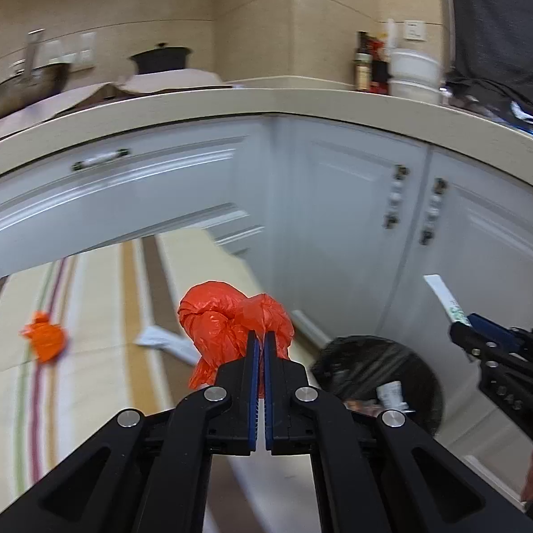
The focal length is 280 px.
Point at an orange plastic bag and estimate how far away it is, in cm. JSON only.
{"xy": [218, 317], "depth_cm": 13.4}
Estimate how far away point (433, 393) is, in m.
0.42
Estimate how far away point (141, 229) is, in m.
0.56
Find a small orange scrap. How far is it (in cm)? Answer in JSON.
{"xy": [48, 339], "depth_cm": 19.6}
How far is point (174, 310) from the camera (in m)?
0.27
